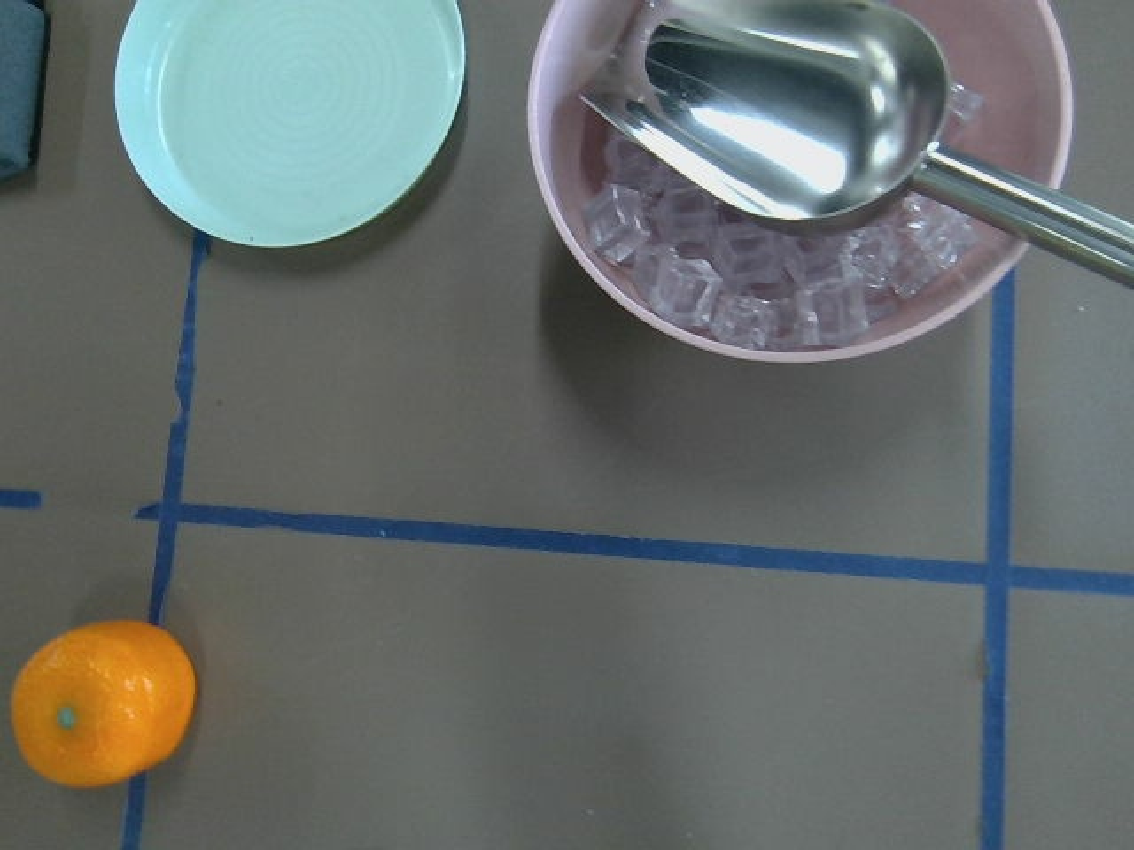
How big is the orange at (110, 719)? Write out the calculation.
Real span ~ 7.1 cm
Opposite edges: (74, 629), (133, 775)
Span in the image = sqrt((133 - 74)**2 + (775 - 629)**2) = 157 px
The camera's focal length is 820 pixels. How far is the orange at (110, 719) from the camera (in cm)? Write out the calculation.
Distance from the camera = focal length * real span / span in the image = 820 * 7.1 / 157 = 37.1 cm
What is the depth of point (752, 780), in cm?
37.9
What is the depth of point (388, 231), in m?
0.424
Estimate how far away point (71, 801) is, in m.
0.413
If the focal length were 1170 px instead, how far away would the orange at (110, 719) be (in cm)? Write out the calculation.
Distance from the camera = focal length * real span / span in the image = 1170 * 7.1 / 157 = 52.9 cm
